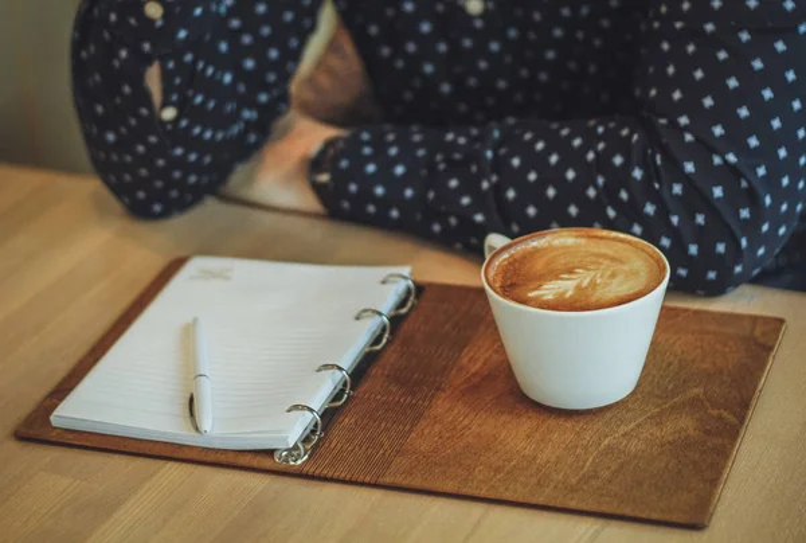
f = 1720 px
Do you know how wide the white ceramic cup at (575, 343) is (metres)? approximately 0.094m
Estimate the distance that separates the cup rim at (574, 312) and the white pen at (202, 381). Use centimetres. approximately 21.3cm
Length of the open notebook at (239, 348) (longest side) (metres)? approximately 0.214m
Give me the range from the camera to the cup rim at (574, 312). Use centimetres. approximately 85.8cm
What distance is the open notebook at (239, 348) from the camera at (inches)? approximately 38.5in
